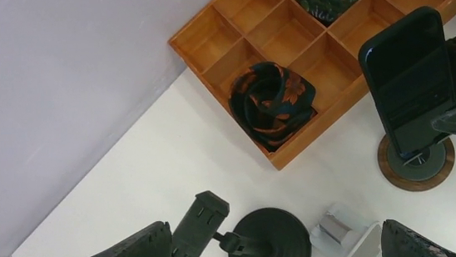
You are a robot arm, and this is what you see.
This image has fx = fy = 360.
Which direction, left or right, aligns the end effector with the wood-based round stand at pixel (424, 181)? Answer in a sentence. To bring the tool in line with the wood-based round stand at pixel (424, 181), nudge it right.
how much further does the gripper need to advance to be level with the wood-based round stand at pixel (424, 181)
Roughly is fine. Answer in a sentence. The forward distance from the fingertips along the tool axis to the wood-based round stand at pixel (424, 181) is 8 inches.
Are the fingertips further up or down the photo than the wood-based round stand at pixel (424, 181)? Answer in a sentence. The fingertips are further down in the photo.
